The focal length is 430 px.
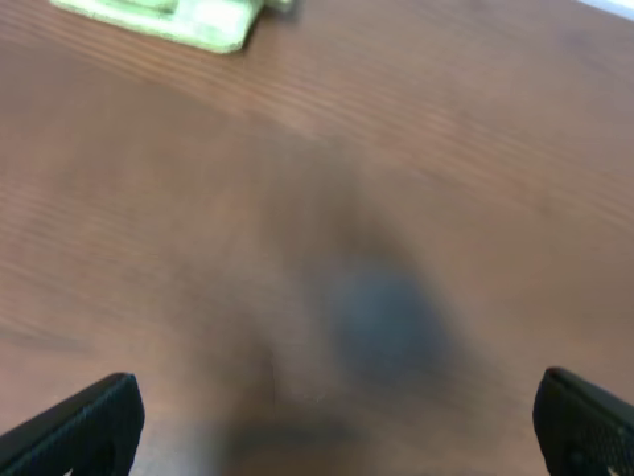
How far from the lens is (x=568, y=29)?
0.45m

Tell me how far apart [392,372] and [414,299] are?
47 mm

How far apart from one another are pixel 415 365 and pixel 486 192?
0.477ft

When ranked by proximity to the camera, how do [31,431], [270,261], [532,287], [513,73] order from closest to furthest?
[31,431] < [270,261] < [532,287] < [513,73]

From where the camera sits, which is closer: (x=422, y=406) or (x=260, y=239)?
(x=422, y=406)

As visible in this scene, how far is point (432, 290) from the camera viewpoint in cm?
26.3

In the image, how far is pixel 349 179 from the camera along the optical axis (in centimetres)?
29.5

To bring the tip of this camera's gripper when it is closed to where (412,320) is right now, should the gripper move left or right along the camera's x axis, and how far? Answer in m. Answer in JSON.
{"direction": "right", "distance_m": 0.054}

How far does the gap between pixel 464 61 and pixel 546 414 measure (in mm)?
368

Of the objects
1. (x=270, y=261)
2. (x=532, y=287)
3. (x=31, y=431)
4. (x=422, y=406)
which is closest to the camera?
(x=31, y=431)

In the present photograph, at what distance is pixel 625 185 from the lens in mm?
342

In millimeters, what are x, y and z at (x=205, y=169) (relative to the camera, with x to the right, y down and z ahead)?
(-71, -44, 279)

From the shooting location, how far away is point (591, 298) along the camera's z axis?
11.04 inches

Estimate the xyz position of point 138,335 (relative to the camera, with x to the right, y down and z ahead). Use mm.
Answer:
(-91, 50, 222)

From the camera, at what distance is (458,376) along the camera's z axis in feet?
0.78

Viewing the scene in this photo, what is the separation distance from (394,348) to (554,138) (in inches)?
9.60

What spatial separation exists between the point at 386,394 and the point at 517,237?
0.15 m

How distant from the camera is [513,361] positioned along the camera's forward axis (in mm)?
248

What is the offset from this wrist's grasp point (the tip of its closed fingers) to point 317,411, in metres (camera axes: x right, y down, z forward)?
(-0.002, 0.054, 0.122)

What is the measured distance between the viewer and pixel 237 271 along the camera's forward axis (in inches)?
9.74

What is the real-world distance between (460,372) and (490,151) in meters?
0.18

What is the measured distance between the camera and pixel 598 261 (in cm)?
29.7

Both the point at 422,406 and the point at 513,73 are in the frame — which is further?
the point at 513,73

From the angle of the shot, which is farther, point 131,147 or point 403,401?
point 131,147

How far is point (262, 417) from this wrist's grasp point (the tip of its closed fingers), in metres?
0.13

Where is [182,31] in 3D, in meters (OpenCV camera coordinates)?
(-0.099, -0.154, 0.321)

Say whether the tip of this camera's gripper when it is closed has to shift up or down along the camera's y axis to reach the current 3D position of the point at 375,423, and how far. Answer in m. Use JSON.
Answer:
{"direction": "down", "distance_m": 0.062}
